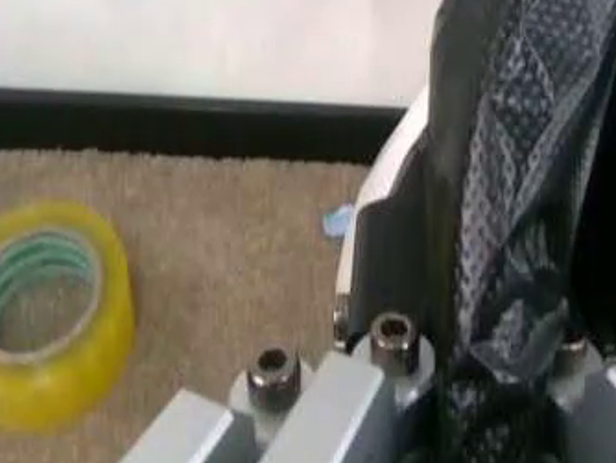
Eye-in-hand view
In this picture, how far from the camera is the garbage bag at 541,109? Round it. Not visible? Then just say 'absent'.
0.08 m.

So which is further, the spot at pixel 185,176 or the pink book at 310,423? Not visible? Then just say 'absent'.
absent

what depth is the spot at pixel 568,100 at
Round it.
0.08 m.

